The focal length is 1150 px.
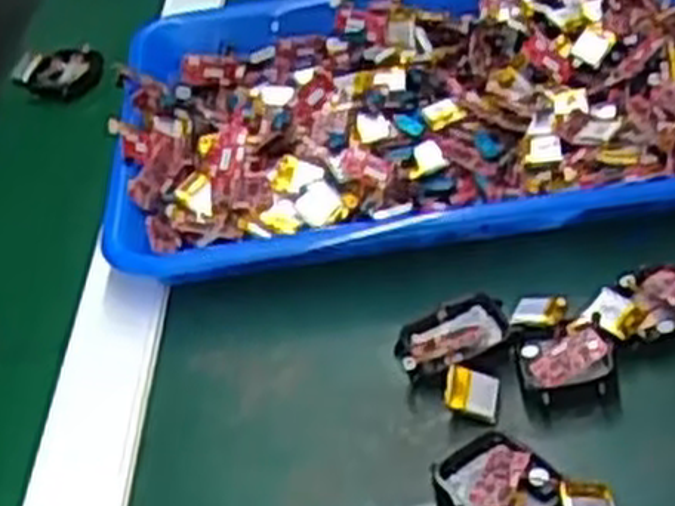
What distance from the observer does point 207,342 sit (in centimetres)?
50.8

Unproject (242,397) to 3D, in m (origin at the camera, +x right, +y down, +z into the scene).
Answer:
(-0.040, 0.060, 0.482)

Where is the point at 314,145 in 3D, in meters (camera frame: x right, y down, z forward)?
(-0.011, -0.051, 0.554)

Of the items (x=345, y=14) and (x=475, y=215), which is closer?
(x=475, y=215)

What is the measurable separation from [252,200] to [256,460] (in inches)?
5.44

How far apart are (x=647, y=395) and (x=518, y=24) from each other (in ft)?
0.891

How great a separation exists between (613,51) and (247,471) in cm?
30.7

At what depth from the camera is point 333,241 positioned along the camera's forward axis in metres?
0.511

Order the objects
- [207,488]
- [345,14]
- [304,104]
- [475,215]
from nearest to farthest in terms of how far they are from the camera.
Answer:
1. [207,488]
2. [475,215]
3. [304,104]
4. [345,14]

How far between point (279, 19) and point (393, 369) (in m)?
0.293

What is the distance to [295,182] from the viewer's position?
1.763 feet

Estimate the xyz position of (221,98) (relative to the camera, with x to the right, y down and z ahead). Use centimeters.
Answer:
(-6.3, -8.5, 64.0)

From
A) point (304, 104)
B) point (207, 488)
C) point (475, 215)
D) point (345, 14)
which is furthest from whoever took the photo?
point (345, 14)

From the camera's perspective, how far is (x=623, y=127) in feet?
1.802

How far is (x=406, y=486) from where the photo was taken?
1.400 ft

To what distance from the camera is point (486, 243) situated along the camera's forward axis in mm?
523

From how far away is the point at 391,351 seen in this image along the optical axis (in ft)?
1.600

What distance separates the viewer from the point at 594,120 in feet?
1.804

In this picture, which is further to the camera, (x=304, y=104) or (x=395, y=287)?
(x=304, y=104)

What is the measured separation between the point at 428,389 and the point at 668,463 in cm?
9.9

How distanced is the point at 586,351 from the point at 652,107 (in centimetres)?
18.3

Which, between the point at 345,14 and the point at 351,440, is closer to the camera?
the point at 351,440

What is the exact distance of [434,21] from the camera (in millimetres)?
650
